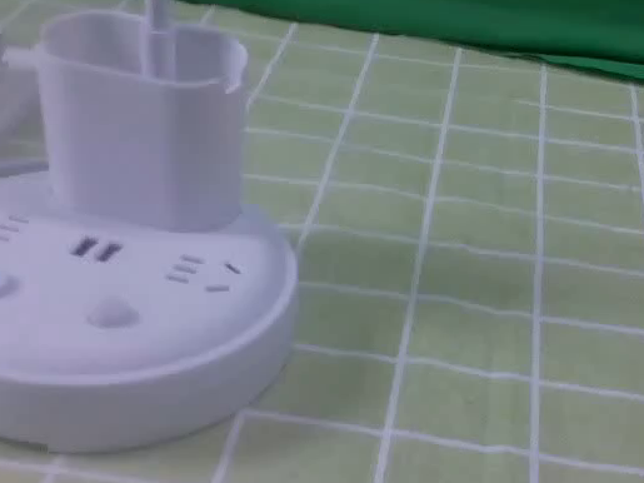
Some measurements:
### please estimate depth for the lamp at column 85, row 327
Round it.
0.34 meters.

### Which is closer to the camera if you compare the surface at column 540, row 180 and the surface at column 53, row 426?
The surface at column 53, row 426.

### how far away is the surface at column 136, row 427 from the camera in this shot
Round it.
0.33 meters.

### what is distance between the lamp at column 85, row 327 and the surface at column 507, row 287
Round it.
0.17 meters.

### Report the point-to-point distance between the surface at column 136, row 427 and the surface at column 462, row 203. Round it.
0.20 meters.

### Quick one: depth of the surface at column 94, row 24? Round it.
0.38 meters.

### How far away from the viewer does the surface at column 462, row 203 sit? Round it.
0.48 meters.

